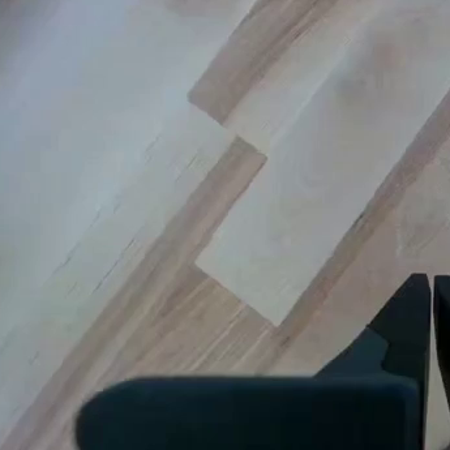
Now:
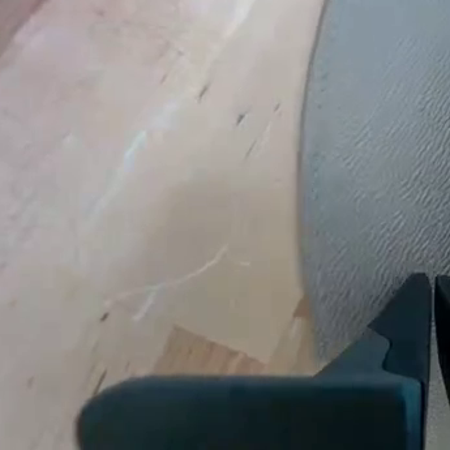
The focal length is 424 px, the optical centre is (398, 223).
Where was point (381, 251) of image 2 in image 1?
out of view
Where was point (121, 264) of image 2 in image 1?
out of view
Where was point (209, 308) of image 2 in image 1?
out of view
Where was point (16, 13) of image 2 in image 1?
out of view
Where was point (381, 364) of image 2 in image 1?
on the gripper
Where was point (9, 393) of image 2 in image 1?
out of view
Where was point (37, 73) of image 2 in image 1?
out of view
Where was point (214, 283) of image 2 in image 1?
out of view
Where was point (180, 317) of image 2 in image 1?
out of view
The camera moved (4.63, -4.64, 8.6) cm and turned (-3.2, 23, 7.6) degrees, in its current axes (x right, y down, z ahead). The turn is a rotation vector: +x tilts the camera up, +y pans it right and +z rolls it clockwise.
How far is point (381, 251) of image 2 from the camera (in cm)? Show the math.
In image 1: out of view, so can't triangulate
Estimated depth ~ 10.9 cm
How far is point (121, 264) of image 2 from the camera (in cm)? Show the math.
In image 1: out of view, so can't triangulate
Estimated depth ~ 8.9 cm
